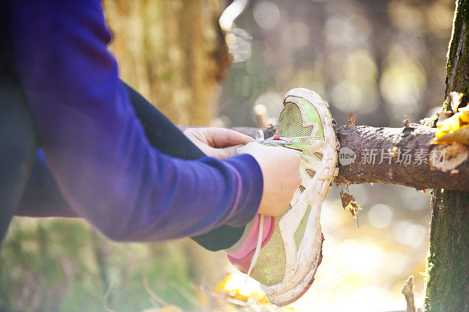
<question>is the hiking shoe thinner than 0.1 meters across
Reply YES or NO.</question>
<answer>YES</answer>
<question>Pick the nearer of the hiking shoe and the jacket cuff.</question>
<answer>The jacket cuff is closer.</answer>
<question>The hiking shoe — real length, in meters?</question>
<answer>around 0.277 meters</answer>
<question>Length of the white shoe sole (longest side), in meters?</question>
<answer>About 0.264 meters, I think.</answer>
